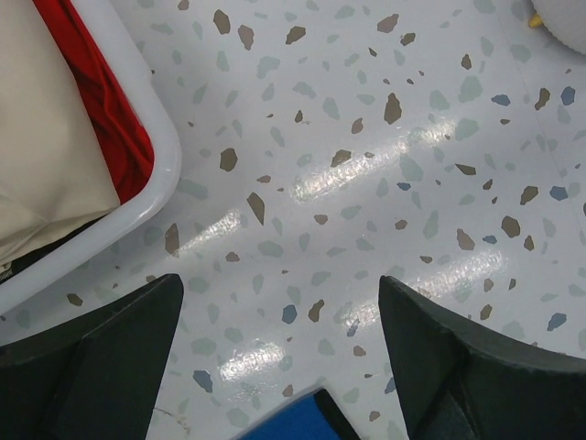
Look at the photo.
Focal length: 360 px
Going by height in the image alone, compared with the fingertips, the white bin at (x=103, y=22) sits higher.
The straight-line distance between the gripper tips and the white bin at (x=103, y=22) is 164 mm.
